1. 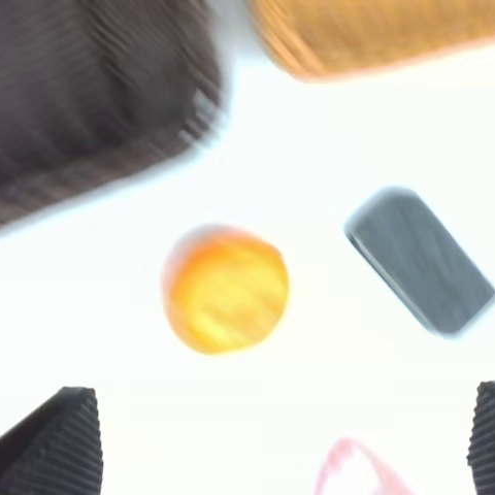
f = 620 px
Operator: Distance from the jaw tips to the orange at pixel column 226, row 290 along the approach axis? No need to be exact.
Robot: 0.20 m.
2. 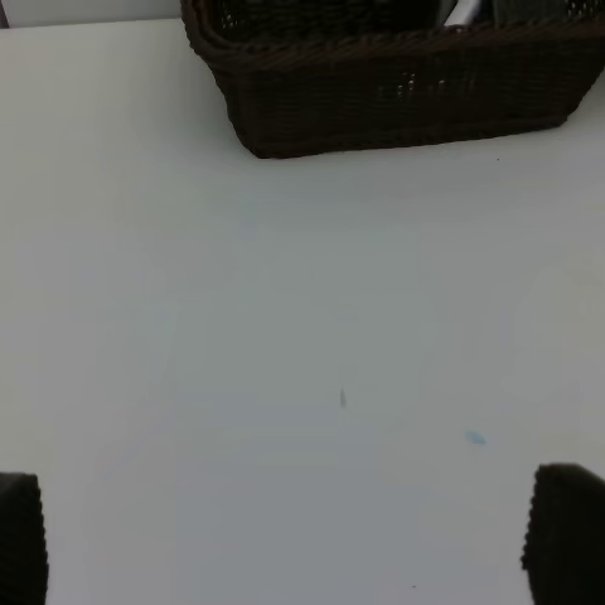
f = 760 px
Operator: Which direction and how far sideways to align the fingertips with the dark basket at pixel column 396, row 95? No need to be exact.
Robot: 0.08 m to the right.
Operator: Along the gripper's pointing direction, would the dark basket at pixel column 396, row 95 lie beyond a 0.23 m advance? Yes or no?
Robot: Yes.
